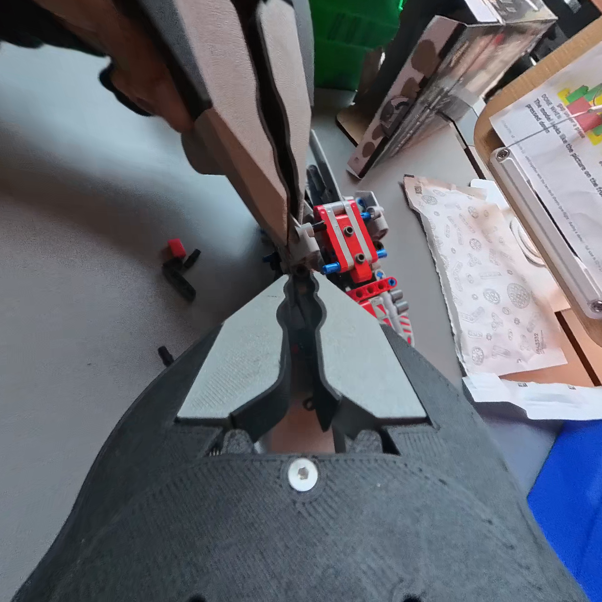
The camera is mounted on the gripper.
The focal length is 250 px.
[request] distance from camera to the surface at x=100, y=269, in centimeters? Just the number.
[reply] 17.0
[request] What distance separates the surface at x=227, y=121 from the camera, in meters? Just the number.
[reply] 0.096
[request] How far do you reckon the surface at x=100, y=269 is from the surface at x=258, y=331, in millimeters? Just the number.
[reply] 146
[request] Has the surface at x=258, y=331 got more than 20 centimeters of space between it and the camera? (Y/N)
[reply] N.
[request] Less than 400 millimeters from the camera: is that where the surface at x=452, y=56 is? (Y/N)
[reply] Y.
